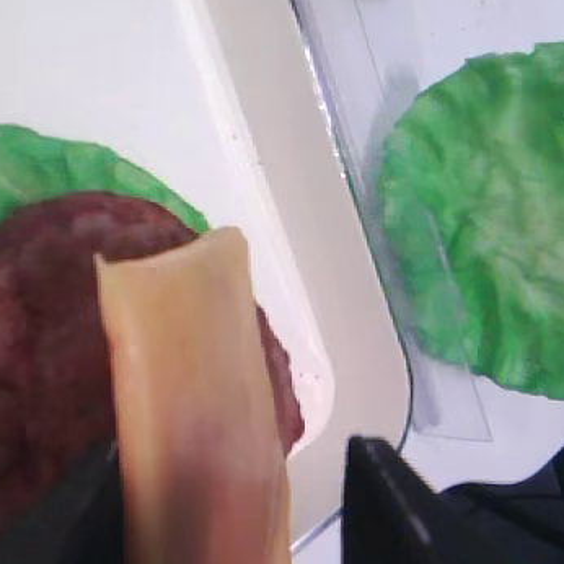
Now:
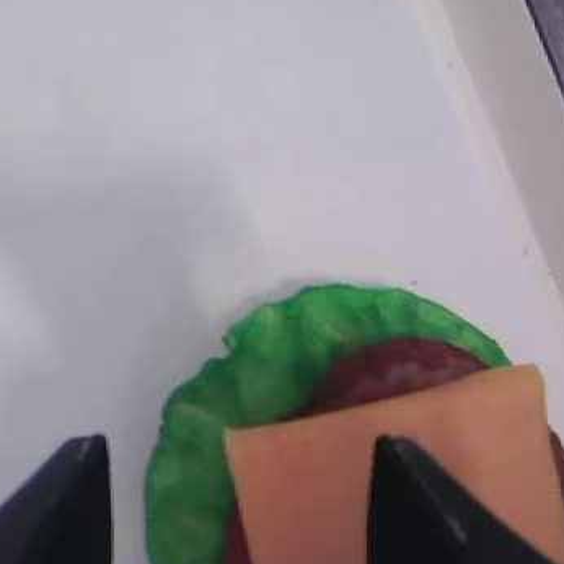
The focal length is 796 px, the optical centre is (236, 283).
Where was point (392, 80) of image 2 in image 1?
out of view
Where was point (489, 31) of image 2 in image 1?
out of view
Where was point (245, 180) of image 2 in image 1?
out of view
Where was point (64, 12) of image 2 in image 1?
out of view
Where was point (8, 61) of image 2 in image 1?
out of view
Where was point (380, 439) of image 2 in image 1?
on the gripper
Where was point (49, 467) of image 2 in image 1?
on the gripper
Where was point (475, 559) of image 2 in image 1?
on the gripper
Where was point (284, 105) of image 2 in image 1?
out of view
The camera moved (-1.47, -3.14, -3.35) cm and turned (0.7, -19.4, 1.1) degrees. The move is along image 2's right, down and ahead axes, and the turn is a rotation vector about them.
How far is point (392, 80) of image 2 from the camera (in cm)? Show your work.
Same point in image 1: out of view, so can't triangulate
Depth ≈ 24.0 cm
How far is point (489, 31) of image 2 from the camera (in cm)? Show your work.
Same point in image 1: out of view, so can't triangulate
Depth ≈ 24.1 cm
